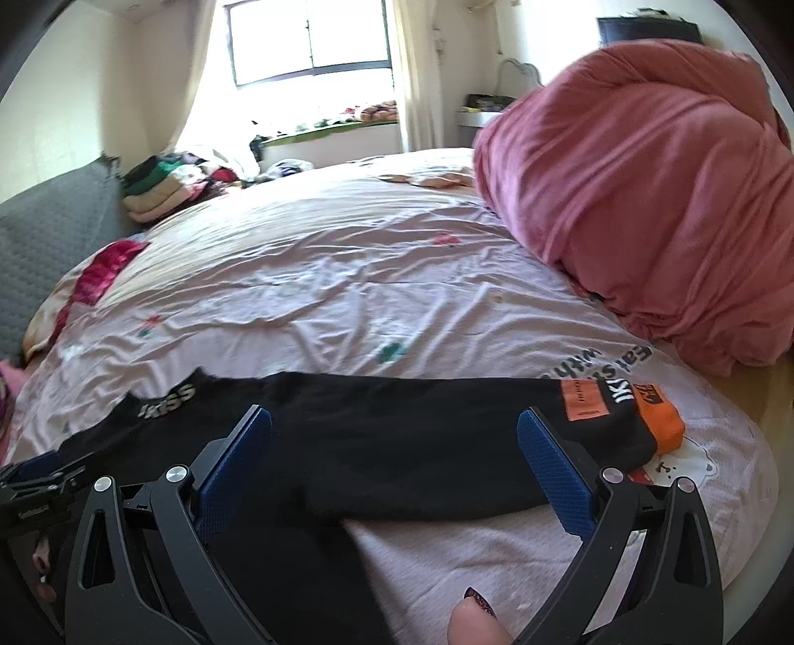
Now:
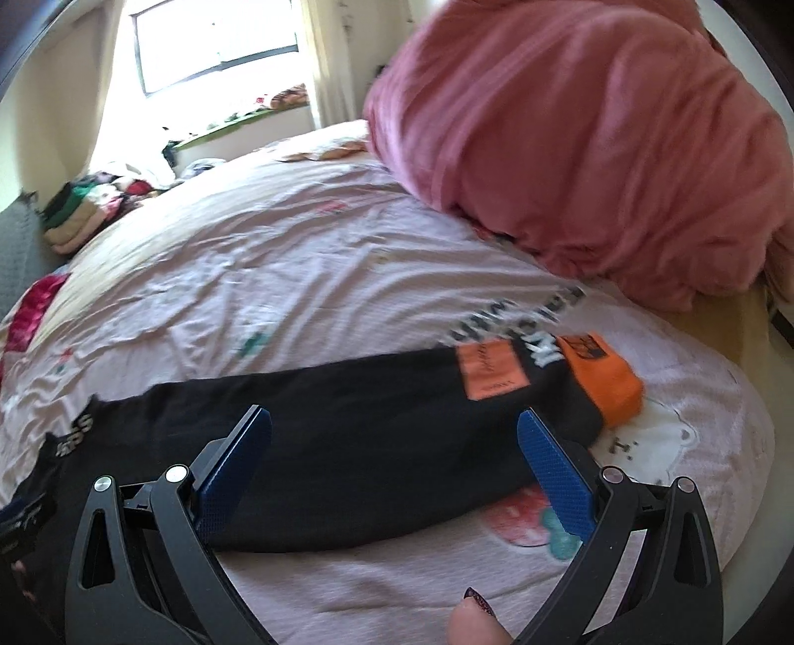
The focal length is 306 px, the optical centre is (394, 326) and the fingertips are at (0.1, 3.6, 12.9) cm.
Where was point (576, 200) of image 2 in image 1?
[658, 278]
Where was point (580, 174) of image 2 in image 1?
[664, 257]
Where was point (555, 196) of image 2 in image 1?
[642, 272]
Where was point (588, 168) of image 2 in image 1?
[670, 255]
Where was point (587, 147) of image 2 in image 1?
[672, 237]
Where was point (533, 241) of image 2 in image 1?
[619, 304]
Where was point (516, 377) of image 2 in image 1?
[600, 408]
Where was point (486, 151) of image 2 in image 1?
[593, 223]
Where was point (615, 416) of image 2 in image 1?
[663, 446]
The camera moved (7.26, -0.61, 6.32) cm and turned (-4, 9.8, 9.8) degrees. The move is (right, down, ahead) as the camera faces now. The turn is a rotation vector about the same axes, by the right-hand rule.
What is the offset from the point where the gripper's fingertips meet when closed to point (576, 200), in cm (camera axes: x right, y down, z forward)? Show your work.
Same point in image 1: (658, 278)
Lens distortion: too large to triangulate
Estimated depth ≈ 22.3 cm
Right of the camera ≈ 16.5 cm
Down from the camera ≈ -11.3 cm
From the fingertips = (right, down, depth) - fingertips = (16.5, -11.3, 22.3) - (0.1, 3.6, 12.9) = (16.4, -14.9, 9.4) cm
Between the fingers? no
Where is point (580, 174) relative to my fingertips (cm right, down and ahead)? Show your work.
Same point in image 1: (664, 257)
Lens distortion: too large to triangulate
Estimated depth ≈ 20.7 cm
Right of the camera ≈ 16.4 cm
Down from the camera ≈ -13.3 cm
From the fingertips = (right, down, depth) - fingertips = (16.4, -13.3, 20.7) - (0.1, 3.6, 12.9) = (16.3, -16.9, 7.8) cm
Between the fingers? no
